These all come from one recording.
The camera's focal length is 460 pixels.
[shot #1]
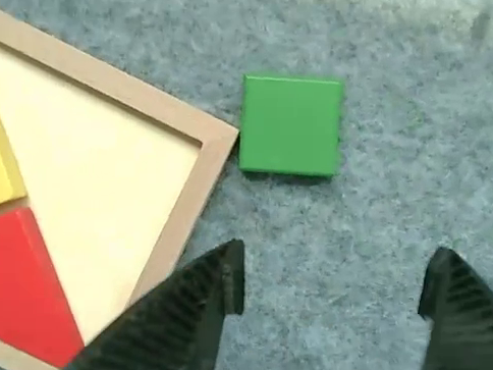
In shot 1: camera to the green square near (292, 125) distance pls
16.0 cm
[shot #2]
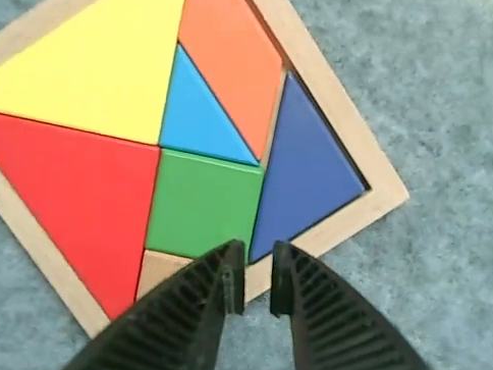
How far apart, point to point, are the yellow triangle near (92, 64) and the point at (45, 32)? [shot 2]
1.8 cm
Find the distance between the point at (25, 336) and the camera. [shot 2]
17.1 cm
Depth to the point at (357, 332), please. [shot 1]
17.9 cm
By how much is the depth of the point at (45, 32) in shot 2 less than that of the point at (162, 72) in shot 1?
2.6 cm
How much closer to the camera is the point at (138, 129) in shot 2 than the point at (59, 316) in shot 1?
2.6 cm
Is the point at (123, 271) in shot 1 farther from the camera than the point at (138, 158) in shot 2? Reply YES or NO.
YES
